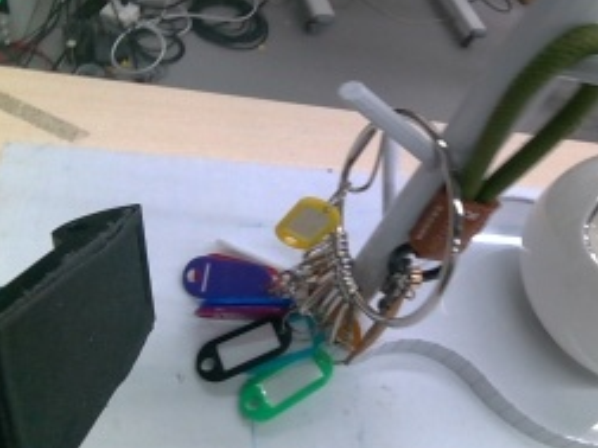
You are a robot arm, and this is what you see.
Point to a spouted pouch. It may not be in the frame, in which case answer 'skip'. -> skip
Distance of the white stand at (x=506, y=60) from the lens? Use a full sentence. It may not be in the frame, in which case answer 'skip'. -> The distance from the camera to the white stand at (x=506, y=60) is 141mm.
